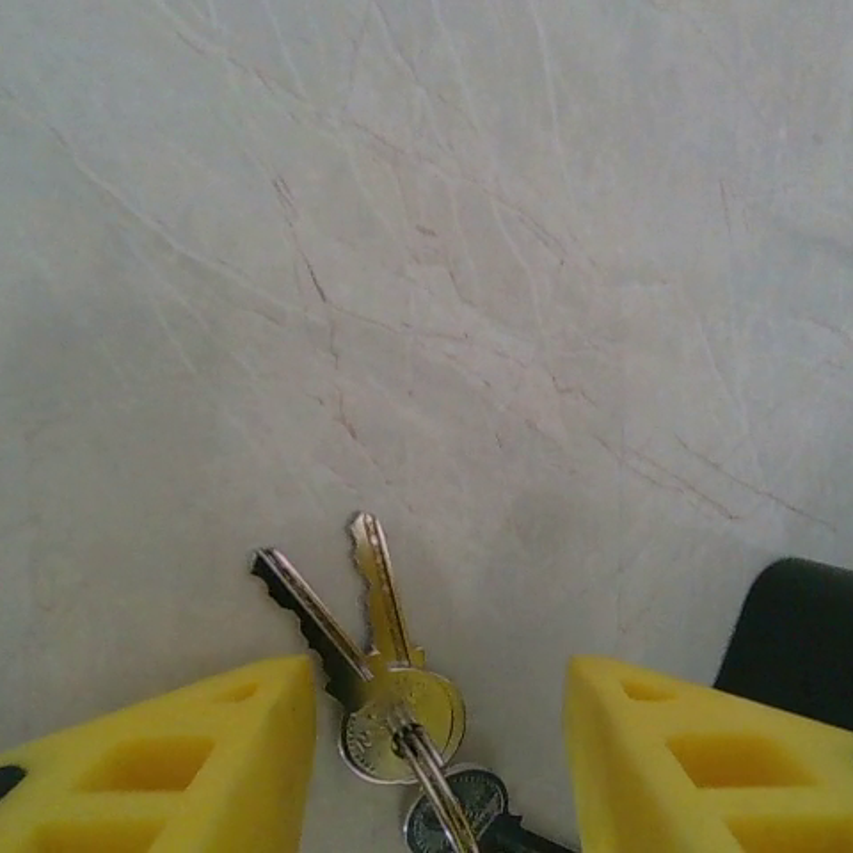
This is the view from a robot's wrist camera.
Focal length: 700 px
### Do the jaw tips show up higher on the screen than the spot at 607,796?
Yes.

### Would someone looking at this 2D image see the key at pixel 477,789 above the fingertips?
No.

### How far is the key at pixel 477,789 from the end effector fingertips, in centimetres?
Measured from the fingertips, the key at pixel 477,789 is 2.4 centimetres away.

